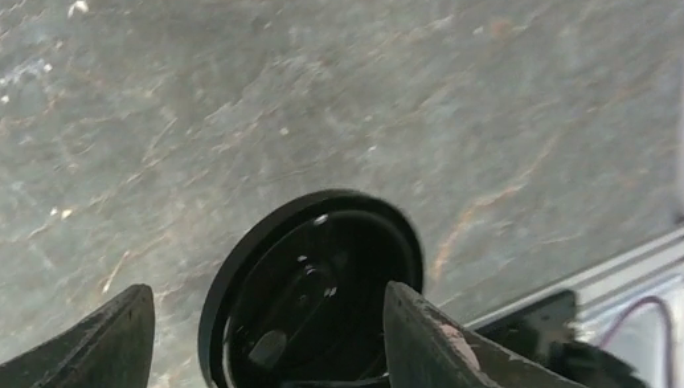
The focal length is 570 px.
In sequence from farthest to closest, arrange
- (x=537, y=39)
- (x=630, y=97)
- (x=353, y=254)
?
(x=630, y=97), (x=537, y=39), (x=353, y=254)

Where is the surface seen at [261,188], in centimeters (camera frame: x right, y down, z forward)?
(-6.1, -0.4, 42.4)

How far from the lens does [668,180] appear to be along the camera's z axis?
0.685m

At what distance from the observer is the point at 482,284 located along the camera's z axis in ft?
1.866

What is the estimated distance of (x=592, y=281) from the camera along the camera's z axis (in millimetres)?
657

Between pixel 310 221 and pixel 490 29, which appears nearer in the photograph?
pixel 310 221

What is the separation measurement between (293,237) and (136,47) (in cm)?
24.1

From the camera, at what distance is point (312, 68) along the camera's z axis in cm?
42.4

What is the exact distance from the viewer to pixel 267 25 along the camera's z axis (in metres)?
0.399

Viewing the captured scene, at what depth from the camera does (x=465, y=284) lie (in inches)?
21.94

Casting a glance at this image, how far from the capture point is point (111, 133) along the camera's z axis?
358 mm

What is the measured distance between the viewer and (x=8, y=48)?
12.52 inches

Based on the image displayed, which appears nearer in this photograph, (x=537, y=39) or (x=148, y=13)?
(x=148, y=13)

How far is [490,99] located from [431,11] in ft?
0.325

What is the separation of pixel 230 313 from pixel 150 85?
0.243m

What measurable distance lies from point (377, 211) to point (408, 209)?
0.314 m

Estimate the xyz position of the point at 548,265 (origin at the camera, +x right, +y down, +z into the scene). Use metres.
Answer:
(0.210, 0.075, 0.613)

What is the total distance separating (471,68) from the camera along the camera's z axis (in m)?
0.500

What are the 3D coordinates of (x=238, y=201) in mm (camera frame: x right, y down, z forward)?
(-77, 6, 416)

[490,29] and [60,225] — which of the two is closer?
[60,225]

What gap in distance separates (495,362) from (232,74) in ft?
1.091

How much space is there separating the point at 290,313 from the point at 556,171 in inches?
18.05

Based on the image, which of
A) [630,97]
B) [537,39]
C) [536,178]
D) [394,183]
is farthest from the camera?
[630,97]
